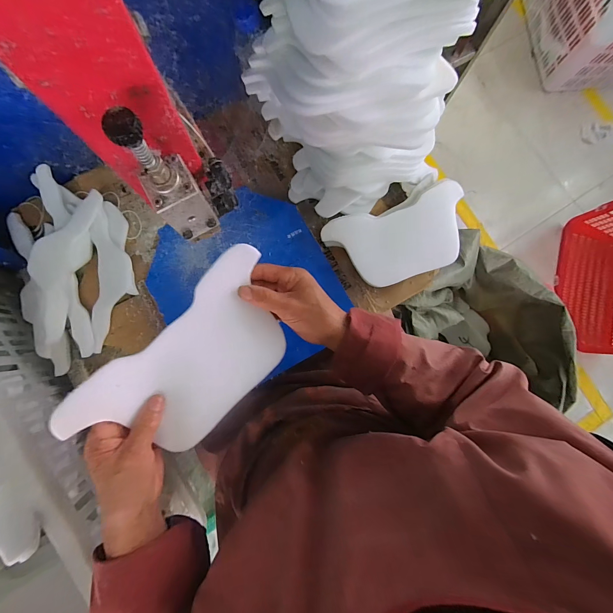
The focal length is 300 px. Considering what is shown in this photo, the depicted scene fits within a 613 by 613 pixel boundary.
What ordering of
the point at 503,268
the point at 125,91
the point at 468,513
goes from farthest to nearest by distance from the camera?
the point at 503,268, the point at 468,513, the point at 125,91

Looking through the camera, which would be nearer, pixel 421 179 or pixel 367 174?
pixel 367 174

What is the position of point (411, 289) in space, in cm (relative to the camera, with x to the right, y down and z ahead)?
(19.1, -3.1, 54.9)

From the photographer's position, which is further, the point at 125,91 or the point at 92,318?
the point at 92,318

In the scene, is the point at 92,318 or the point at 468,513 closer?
the point at 468,513

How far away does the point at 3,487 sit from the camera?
13.29 inches

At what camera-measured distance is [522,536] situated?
18.5 centimetres

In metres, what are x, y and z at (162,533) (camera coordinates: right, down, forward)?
(-0.152, 0.239, 0.309)

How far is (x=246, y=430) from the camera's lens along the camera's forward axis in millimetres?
549

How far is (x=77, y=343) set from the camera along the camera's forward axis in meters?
0.476

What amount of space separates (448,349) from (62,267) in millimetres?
597

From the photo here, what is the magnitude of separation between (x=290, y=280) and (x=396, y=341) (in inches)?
5.56

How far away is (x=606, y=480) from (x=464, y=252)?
2.102 ft

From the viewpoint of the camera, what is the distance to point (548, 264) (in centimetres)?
127.8

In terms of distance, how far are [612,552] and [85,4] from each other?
36.4cm

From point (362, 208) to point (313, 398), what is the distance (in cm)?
35.0

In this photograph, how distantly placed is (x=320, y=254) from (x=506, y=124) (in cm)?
138.5

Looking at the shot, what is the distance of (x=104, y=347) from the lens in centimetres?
49.5

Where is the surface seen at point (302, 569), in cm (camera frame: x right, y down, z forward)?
(-0.3, 21.2, 23.8)

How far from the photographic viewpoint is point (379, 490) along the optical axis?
0.255 m

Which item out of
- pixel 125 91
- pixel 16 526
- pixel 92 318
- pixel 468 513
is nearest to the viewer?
pixel 125 91

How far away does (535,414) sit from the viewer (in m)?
0.273

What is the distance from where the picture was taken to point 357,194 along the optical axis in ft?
1.694
